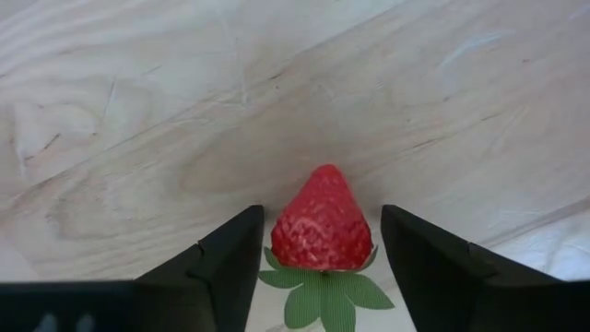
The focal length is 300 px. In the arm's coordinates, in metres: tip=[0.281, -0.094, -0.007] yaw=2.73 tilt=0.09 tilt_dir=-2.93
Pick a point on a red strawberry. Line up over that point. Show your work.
Red strawberry: pixel (320, 235)
Going straight down, the gripper lands at: (325, 220)
Offset right in the image ~ -0.004 m
Offset up in the image ~ 0.005 m (measured in the arm's xy plane; from this camera angle, the point appears below the landing spot)
Image right, in the arm's axes = (cos(yaw), sin(yaw)) = (cos(2.73), sin(2.73)) = (-0.916, 0.400)
Image up, in the arm's axes = (-sin(yaw), cos(yaw)) = (-0.400, -0.916)
Move = offset right * image right + offset up * image up = -0.004 * (-0.916, 0.400) + 0.005 * (-0.400, -0.916) = (0.002, -0.006) m
New position = tip + move = (0.281, -0.094) + (0.002, -0.006) = (0.283, -0.100) m
Distance to move = sqrt(0.002**2 + (-0.006)**2) = 0.006 m
Lined up to begin with (within 0.02 m)? 0.006 < 0.02, so yes
